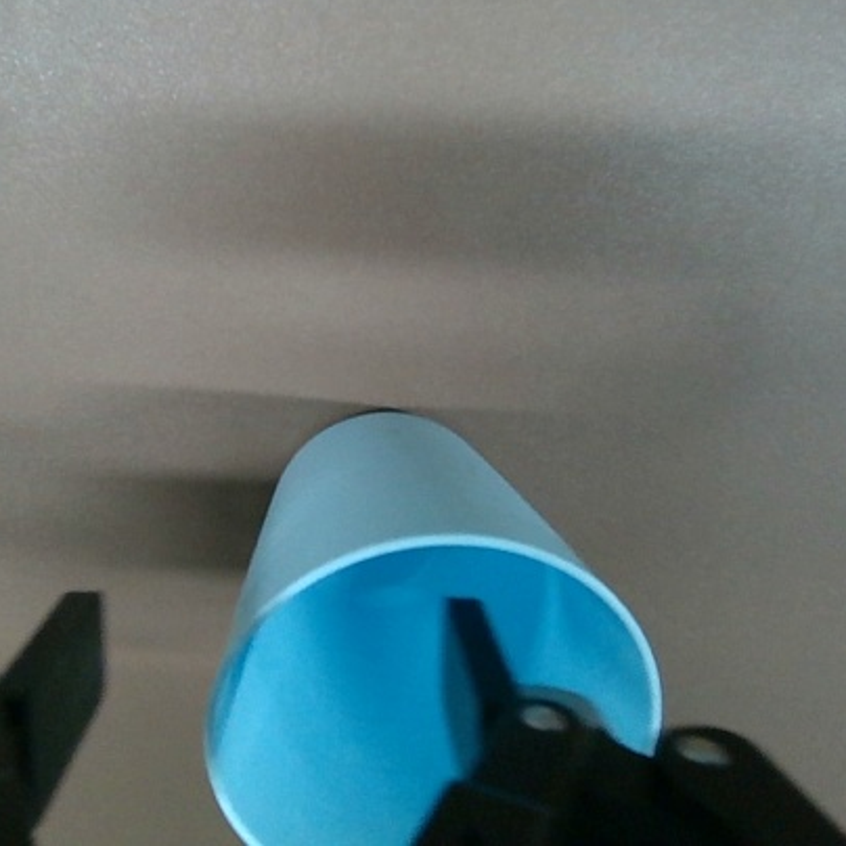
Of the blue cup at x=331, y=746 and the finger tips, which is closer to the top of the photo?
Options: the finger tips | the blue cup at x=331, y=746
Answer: the finger tips
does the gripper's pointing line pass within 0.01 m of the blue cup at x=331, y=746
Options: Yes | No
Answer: No
